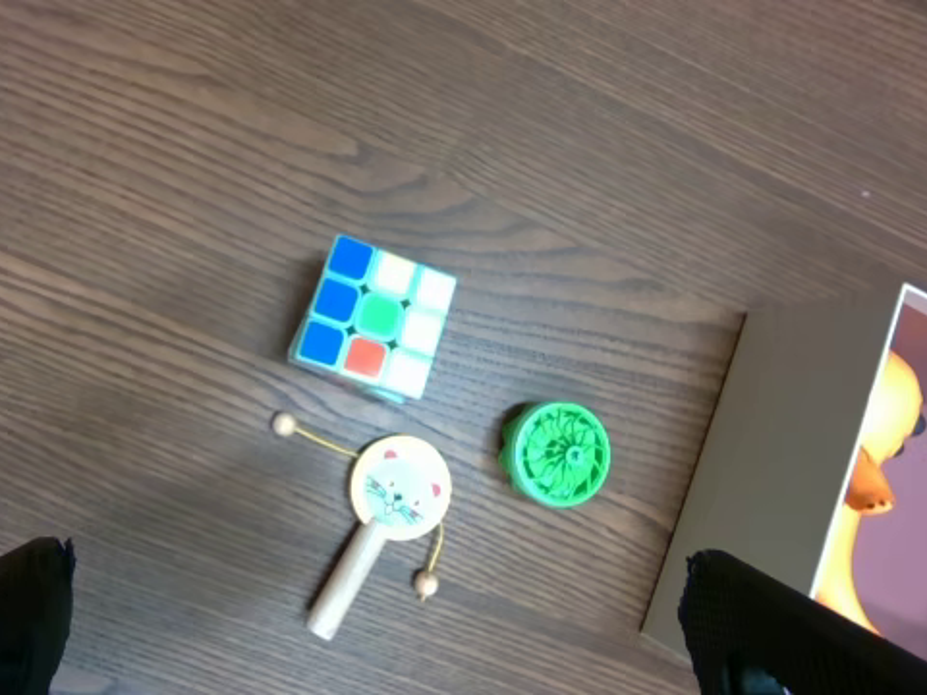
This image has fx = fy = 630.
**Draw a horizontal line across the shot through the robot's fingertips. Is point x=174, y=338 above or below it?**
above

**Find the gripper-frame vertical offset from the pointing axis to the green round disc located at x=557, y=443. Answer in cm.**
down 10.6 centimeters

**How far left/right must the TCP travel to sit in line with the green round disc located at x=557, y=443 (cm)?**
right 8.6 centimeters

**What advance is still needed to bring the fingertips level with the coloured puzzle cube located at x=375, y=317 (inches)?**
6.7 inches

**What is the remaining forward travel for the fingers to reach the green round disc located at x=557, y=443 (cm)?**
18.7 centimeters

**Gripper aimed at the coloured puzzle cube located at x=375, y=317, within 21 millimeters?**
no

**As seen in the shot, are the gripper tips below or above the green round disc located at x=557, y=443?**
below

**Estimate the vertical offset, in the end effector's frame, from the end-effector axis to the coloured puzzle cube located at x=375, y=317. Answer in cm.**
down 3.2 centimeters

